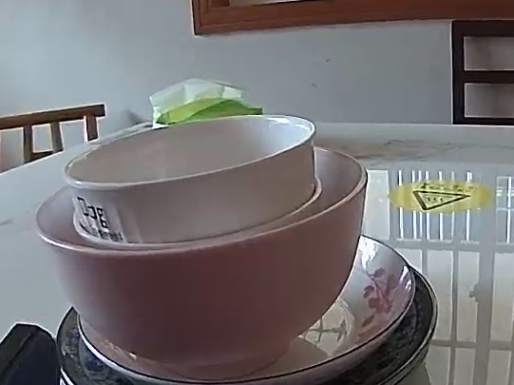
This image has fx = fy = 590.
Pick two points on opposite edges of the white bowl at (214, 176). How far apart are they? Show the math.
True span: about 9.6 cm
Edges: (73, 197), (313, 164)
Apparent span = sqrt((313 - 73)^2 + (197 - 164)^2) = 242 px
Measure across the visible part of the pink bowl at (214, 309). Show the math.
True span: about 11.3 cm
Edges: (68, 296), (355, 251)
Apparent span = sqrt((355 - 68)^2 + (296 - 251)^2) = 291 px
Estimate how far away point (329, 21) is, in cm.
141.5
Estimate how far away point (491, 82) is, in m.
1.293
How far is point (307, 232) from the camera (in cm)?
20.3
